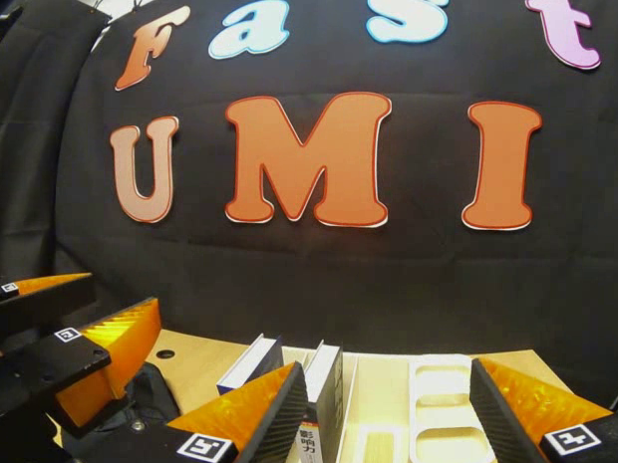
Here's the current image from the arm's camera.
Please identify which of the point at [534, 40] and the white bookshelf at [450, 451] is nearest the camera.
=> Going with the white bookshelf at [450, 451].
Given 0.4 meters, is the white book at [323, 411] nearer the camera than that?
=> yes
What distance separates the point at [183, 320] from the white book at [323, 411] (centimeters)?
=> Just about 64.2 centimeters.
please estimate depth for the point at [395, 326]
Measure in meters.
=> Roughly 0.654 meters from the viewpoint.
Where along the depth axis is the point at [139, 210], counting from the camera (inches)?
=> The camera is 30.0 inches from the point at [139, 210].
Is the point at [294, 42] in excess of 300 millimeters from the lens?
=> yes
